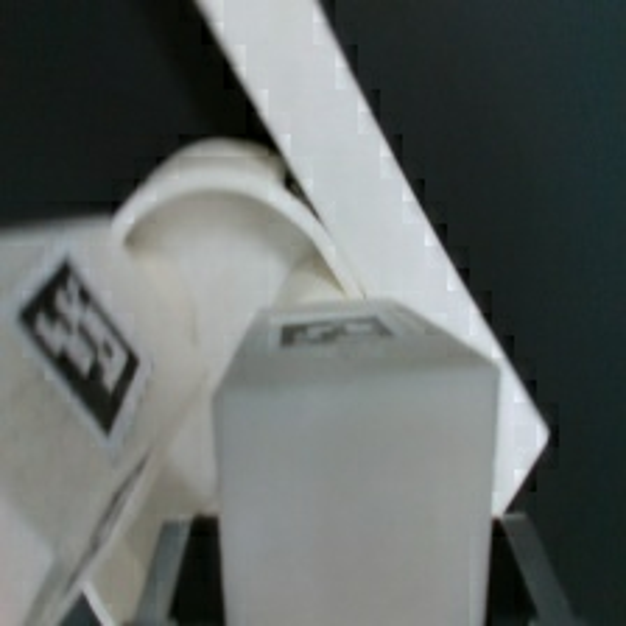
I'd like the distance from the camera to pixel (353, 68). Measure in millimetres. ~141 millimetres
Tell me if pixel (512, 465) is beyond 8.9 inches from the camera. no
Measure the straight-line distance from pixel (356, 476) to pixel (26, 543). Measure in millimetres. ~48 millimetres
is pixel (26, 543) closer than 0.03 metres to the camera no
